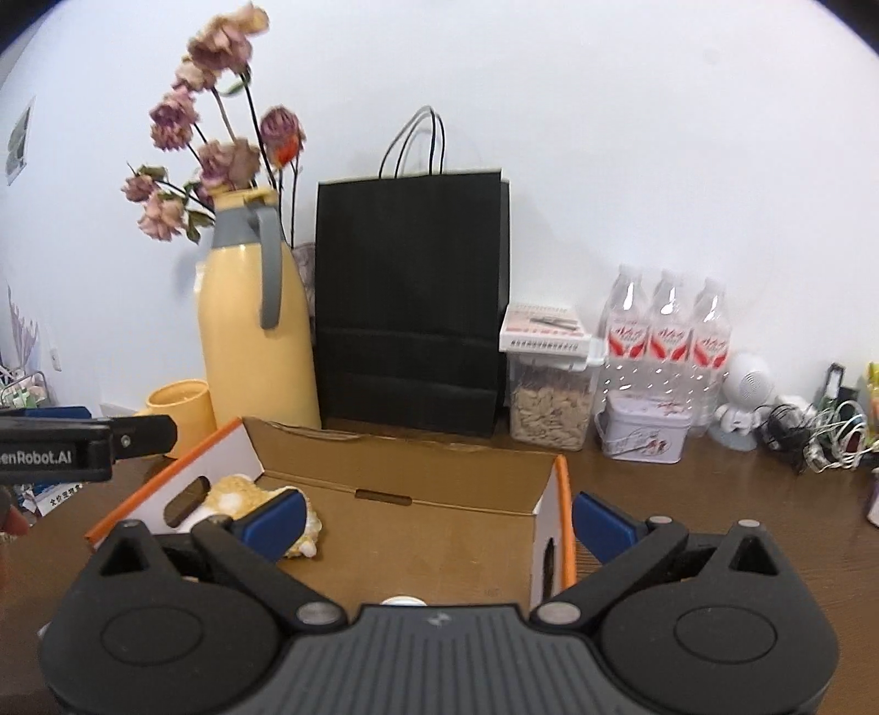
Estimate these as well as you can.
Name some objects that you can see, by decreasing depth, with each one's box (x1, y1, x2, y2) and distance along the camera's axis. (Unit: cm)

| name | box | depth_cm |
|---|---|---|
| clear plastic bottle | [593, 265, 649, 412] | 49.8 |
| black paper bag | [315, 171, 509, 435] | 49.1 |
| clear plastic bottle | [645, 270, 692, 404] | 48.6 |
| clear plastic food container | [508, 338, 607, 450] | 47.4 |
| dried pink flower | [121, 174, 155, 202] | 46.8 |
| clear plastic bottle | [689, 278, 731, 435] | 46.2 |
| white small box | [597, 391, 692, 464] | 45.0 |
| yellow cup | [137, 379, 216, 459] | 43.9 |
| white small box | [499, 303, 594, 358] | 43.7 |
| dried pink flower | [138, 191, 183, 241] | 42.3 |
| yellow thermos jug | [198, 188, 321, 428] | 40.4 |
| dried pink flower | [198, 138, 259, 193] | 39.7 |
| dried pink flower | [259, 106, 306, 167] | 37.9 |
| open cardboard box | [86, 418, 576, 616] | 36.6 |
| dried pink flower | [149, 86, 199, 151] | 33.9 |
| yellow plush toy | [203, 475, 322, 558] | 29.9 |

